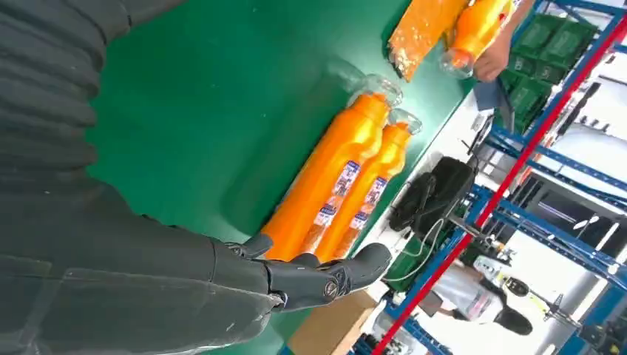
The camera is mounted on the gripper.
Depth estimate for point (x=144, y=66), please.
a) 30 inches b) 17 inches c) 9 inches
c)
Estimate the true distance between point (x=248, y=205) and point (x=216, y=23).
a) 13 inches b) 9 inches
b)
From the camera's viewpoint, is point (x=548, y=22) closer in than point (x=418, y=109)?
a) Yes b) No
b)
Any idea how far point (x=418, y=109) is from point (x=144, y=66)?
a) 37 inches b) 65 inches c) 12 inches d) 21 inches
d)
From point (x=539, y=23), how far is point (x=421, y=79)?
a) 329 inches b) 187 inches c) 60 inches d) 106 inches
d)
